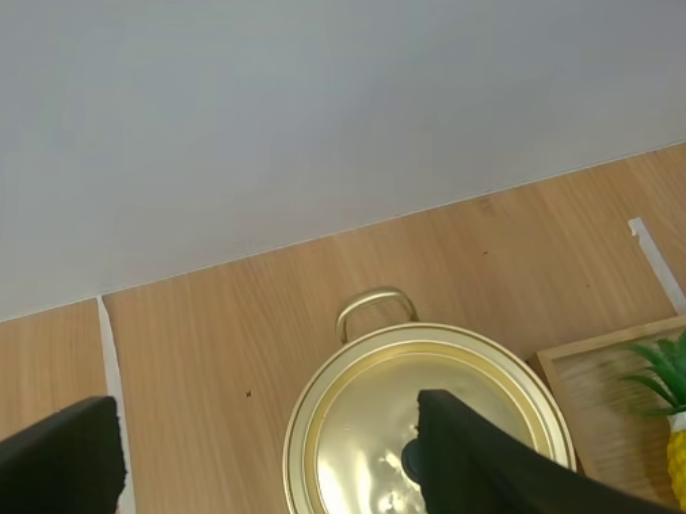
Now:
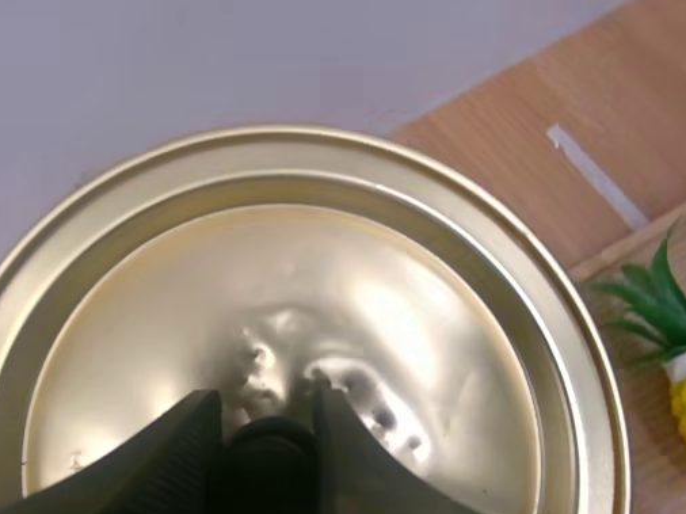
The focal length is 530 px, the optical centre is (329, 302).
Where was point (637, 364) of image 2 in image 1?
[651, 414]
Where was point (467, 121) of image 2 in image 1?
[566, 197]
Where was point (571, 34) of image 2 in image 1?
[671, 148]
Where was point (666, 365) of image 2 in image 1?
[670, 418]
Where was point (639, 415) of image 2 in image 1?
[641, 453]
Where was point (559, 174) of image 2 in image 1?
[629, 256]
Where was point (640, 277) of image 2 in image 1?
[667, 347]
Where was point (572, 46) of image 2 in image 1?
[669, 158]
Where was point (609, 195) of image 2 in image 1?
[665, 283]
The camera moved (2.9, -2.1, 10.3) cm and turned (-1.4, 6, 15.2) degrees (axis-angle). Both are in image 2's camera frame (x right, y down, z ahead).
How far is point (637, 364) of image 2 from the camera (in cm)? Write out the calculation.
Same point in image 1: (651, 414)
Lens distortion: small
Corrected for the turn = (651, 414) rotated by (1.4, -6, -15.2) degrees = (594, 319)
Shift in y = 319 - 364 = -45 px
Pixels from centre = 319 - 302 = 17 px
Depth = (focal length * move down - pixels from centre * move ahead) / shift = (530 * (-2.1) - 17 * 10.3) / (-45) = (-1113 - 175.1) / (-45) = -1288.1 / (-45) = 28.6 cm
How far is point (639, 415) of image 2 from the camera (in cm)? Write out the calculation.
Same point in image 1: (641, 453)
Lens distortion: small
Corrected for the turn = (641, 453) rotated by (1.4, -6, -15.2) degrees = (594, 357)
Shift in y = 357 - 415 = -58 px
Pixels from centre = 357 - 302 = 55 px
Depth = (focal length * move down - pixels from centre * move ahead) / shift = (530 * (-2.1) - 55 * 10.3) / (-58) = (-1113 - 566.5) / (-58) = -1679.5 / (-58) = 29.0 cm
